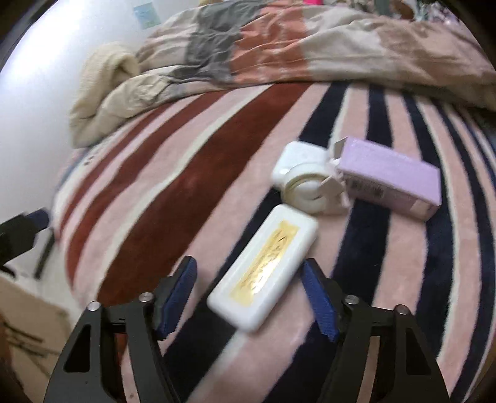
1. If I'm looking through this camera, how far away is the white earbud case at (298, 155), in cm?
14.9 cm
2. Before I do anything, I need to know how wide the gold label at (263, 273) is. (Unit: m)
0.013 m
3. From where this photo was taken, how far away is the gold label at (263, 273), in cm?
10.6 cm
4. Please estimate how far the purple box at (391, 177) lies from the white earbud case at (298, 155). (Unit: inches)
3.0 in
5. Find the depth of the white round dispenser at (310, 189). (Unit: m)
0.122 m
